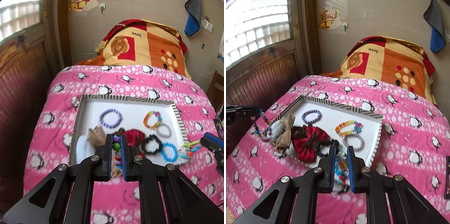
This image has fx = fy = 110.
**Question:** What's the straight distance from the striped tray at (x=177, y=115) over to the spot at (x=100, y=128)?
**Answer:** 10.3in.

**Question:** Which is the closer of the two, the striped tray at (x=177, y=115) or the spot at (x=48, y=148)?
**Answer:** The spot at (x=48, y=148).

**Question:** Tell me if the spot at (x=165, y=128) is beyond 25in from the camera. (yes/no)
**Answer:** No.

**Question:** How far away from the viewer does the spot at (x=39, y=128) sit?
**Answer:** 10.8in.

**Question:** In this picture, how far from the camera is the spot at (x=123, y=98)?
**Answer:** 13.6in.

